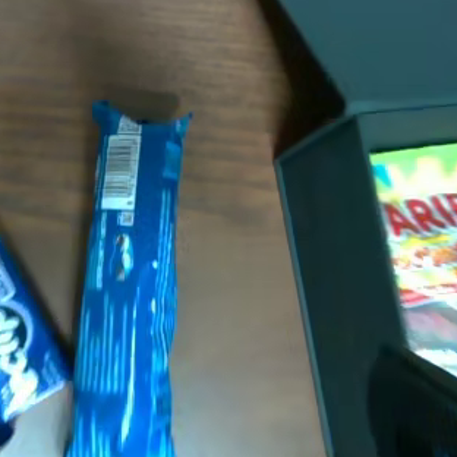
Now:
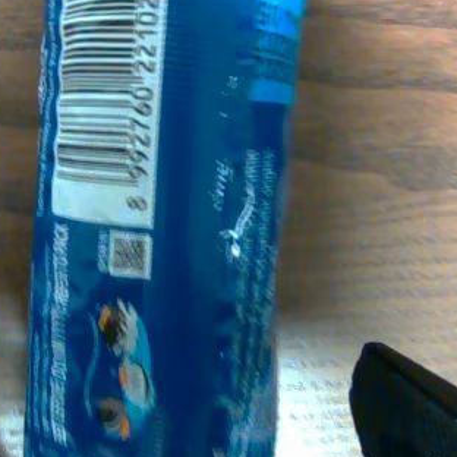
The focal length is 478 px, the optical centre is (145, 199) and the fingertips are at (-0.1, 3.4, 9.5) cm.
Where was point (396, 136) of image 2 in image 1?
[227, 202]
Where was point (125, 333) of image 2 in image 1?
[124, 243]
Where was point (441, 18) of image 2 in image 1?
[241, 159]
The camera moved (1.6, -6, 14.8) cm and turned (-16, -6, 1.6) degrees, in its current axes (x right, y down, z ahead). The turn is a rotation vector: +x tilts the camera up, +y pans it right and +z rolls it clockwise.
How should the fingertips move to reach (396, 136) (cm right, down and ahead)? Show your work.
In image 1: (227, 202)
Lens distortion: small
With the camera's turn undone = (227, 202) rotated by (16, 6, -1.6) degrees = (282, 60)
Shift in x = 282 - 396 = -114 px
Pixels from centre = 282 - 145 = 137 px
Depth = (focal length · move right - pixels from centre · move ahead) / shift = (478 · 1.6 - 137 · 14.8) / (-114) = (764.8 - 2027.6) / (-114) = -1262.8 / (-114) = 11.1 cm
Right of the camera = (x - centre x) · depth / focal length = (396 - 145) · 11.1 / 478 = 5.8 cm
Down from the camera = (y - centre y) · depth / focal length = (136 - 199) · 11.1 / 478 = -1.5 cm
From the fingertips = (right, down, depth) - fingertips = (5.8, -1.5, 11.1) - (-0.1, 3.4, 9.5) = (5.9, -4.9, 1.6) cm
Between the fingers? no
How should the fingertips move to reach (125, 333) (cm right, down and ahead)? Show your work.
In image 1: (124, 243)
Lens distortion: small
With the camera's turn undone = (124, 243) rotated by (16, 6, -1.6) degrees = (174, 108)
Shift in y = 108 - 333 = -225 px
Pixels from centre = 108 - 199 = -91 px
Depth = (focal length · move down - pixels from centre · move ahead) / shift = (478 · (-6) - (-91) · 14.8) / (-225) = (-2868 - (-1346.8)) / (-225) = -1521.2 / (-225) = 6.8 cm
Right of the camera = (x - centre x) · depth / focal length = (125 - 145) · 6.8 / 478 = -0.3 cm
Down from the camera = (y - centre y) · depth / focal length = (333 - 199) · 6.8 / 478 = 1.9 cm
From the fingertips = (right, down, depth) - fingertips = (-0.3, 1.9, 6.8) - (-0.1, 3.4, 9.5) = (-0.2, -1.5, -2.7) cm
Between the fingers? no
